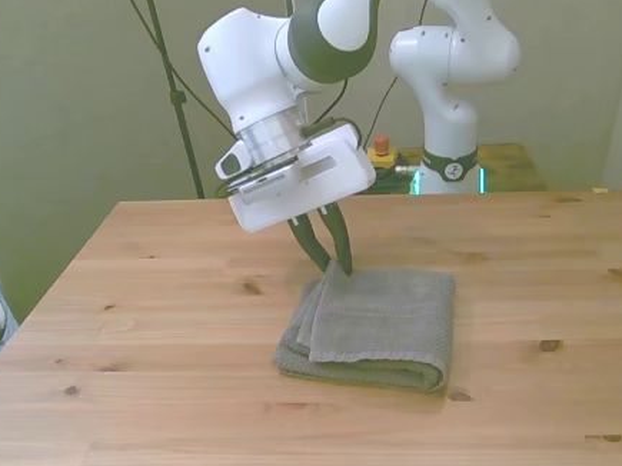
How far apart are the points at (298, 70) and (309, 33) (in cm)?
6.2
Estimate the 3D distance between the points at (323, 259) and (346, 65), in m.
0.260
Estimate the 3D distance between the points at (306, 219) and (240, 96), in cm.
18.0
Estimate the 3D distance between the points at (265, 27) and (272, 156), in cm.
15.7
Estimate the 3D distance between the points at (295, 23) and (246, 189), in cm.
22.5
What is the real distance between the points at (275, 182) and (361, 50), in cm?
20.0
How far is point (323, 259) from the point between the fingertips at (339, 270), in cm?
2.6
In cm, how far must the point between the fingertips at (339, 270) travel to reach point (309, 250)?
4.9
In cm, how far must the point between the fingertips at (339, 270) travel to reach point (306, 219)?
8.2
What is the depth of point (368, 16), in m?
0.628
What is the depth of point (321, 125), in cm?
68.1
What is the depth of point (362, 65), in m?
0.638
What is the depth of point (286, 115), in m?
0.674
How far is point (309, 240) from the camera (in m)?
0.740
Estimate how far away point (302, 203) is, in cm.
71.4
